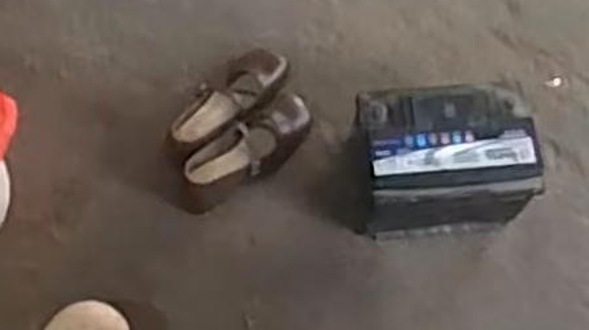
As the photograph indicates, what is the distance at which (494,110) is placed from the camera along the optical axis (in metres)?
1.223

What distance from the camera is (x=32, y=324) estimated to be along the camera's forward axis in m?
1.251

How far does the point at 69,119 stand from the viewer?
143.5 cm

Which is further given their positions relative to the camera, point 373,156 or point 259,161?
point 259,161

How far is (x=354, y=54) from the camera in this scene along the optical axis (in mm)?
1476

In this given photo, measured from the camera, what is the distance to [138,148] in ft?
4.555

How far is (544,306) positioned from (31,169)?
78.4 centimetres

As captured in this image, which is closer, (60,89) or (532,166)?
(532,166)

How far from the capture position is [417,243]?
1339 millimetres

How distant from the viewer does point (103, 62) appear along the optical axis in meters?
1.476

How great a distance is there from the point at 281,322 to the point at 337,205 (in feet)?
0.625

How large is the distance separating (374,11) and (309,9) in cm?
10.5

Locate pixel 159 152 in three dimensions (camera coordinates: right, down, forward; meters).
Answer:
(-0.204, -0.019, 1.369)

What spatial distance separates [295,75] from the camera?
4.781 ft

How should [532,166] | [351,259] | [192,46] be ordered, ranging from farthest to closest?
[192,46] > [351,259] > [532,166]

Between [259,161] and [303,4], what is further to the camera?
[303,4]

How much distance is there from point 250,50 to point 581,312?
62.0 centimetres

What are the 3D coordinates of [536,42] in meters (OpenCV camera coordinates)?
(0.380, -0.192, 1.453)

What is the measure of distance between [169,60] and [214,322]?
1.432 feet

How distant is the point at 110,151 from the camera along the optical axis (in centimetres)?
139.7

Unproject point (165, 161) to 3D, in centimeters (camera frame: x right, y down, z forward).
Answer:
(-19.1, -0.5, 134.9)

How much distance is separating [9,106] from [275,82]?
1.341 ft

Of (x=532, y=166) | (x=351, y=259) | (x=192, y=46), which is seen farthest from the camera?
(x=192, y=46)
